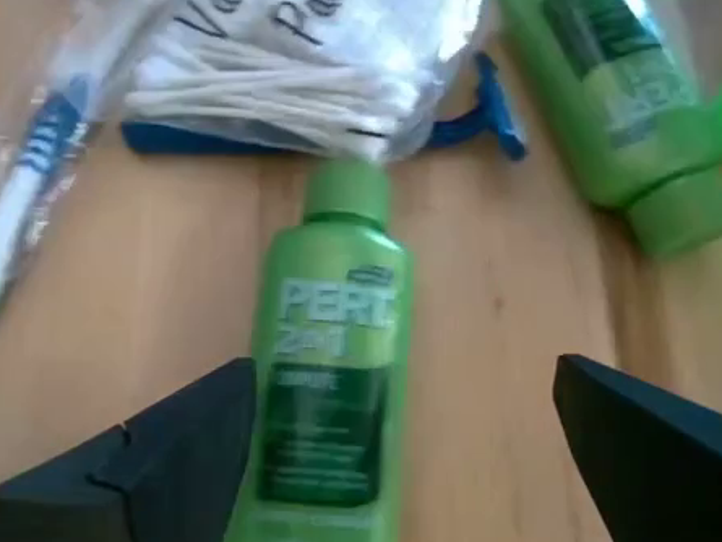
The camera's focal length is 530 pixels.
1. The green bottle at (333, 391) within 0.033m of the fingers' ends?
yes
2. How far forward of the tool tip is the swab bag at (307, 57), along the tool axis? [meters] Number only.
0.06
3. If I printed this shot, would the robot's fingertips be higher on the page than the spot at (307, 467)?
yes
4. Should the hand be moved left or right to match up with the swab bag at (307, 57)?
left
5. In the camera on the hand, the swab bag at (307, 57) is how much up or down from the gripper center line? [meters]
0.06 up
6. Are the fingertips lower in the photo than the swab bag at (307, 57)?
yes
